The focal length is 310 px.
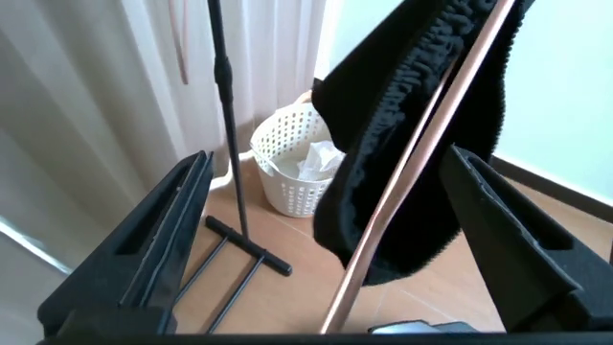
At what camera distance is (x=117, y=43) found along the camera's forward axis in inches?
25.44

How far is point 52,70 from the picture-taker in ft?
1.885

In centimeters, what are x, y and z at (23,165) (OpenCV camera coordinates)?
(-56.7, -1.6, 62.8)

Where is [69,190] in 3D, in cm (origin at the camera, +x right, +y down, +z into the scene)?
(-57.5, 4.2, 76.2)

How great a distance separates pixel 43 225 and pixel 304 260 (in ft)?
2.664

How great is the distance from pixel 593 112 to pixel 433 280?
916 millimetres

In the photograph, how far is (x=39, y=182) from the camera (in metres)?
0.673

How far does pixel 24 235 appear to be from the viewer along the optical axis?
661 millimetres

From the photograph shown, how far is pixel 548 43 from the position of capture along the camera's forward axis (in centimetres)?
113.9

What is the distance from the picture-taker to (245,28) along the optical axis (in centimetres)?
100.3

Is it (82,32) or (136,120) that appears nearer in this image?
(82,32)

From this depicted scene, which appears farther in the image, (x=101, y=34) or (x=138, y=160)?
(x=138, y=160)

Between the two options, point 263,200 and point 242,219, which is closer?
point 242,219

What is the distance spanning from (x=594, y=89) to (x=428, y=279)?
956 millimetres

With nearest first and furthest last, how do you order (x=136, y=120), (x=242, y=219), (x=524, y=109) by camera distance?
(x=136, y=120) → (x=242, y=219) → (x=524, y=109)

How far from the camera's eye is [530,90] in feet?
4.165

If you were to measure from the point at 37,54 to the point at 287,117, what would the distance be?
845 mm

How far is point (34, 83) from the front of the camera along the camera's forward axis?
54.1 cm

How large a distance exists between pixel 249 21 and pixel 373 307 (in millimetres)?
1077

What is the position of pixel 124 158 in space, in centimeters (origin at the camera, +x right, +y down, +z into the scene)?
(-50.7, -4.1, 88.0)

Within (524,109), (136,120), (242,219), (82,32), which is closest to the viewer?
(82,32)

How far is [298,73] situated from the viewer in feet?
5.201

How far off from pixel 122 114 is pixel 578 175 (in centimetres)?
182.8
